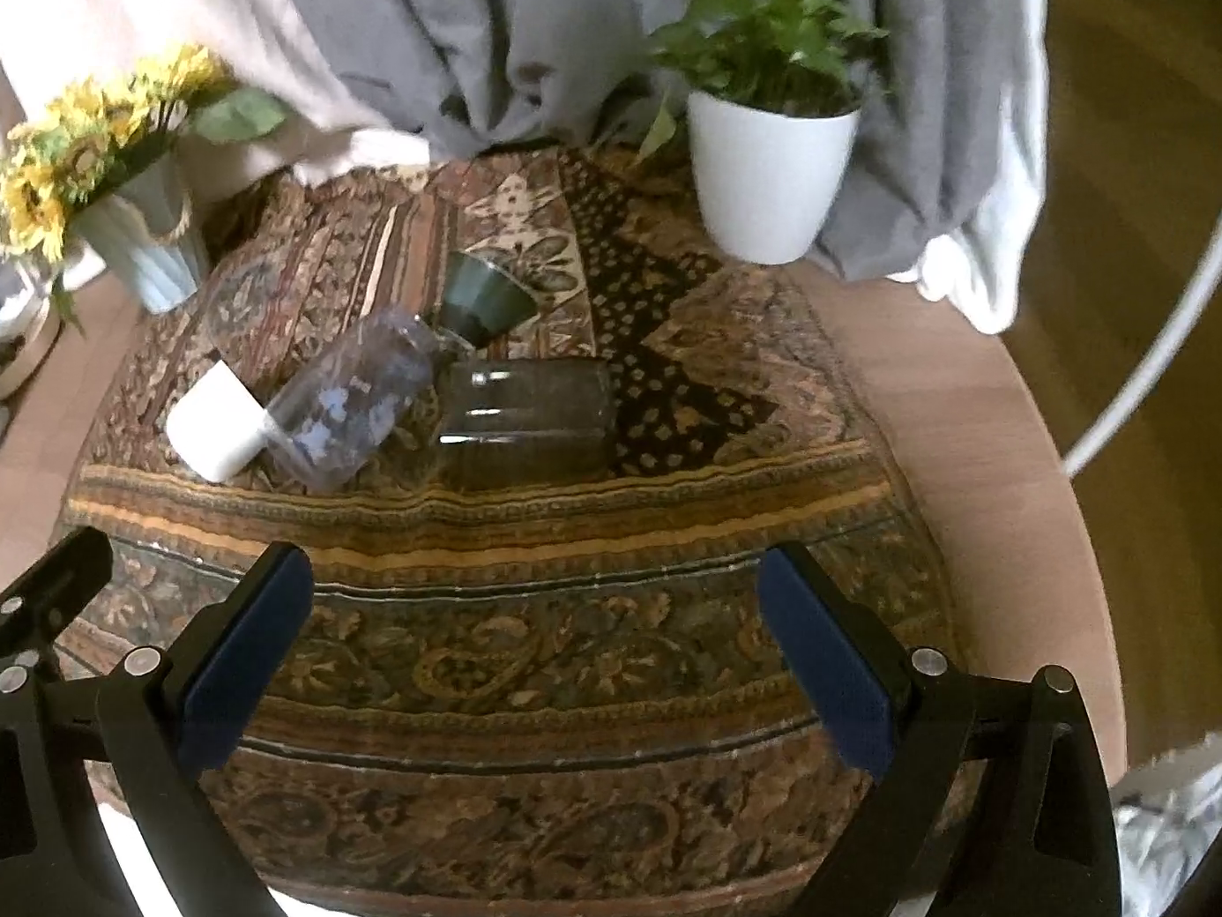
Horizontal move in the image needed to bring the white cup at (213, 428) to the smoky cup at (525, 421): right.
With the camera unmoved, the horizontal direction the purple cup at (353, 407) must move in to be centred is right.
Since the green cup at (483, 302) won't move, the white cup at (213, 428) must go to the right in the image to meet it.
